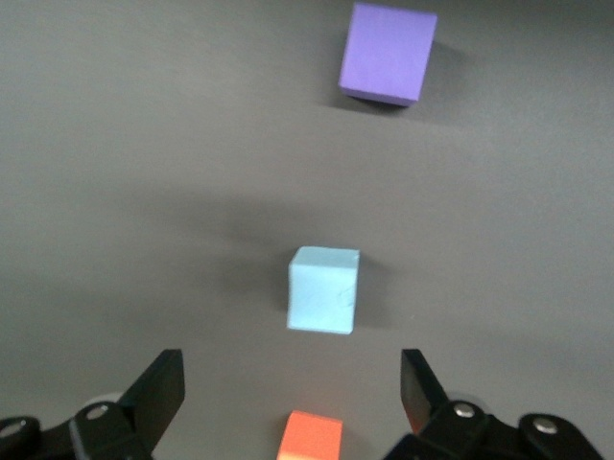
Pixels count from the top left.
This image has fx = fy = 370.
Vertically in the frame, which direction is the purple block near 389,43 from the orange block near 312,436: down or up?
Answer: up
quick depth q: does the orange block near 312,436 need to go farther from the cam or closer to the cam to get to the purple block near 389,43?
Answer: closer
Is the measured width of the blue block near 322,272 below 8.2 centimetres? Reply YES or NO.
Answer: YES
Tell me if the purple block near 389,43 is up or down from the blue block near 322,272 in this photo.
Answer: up
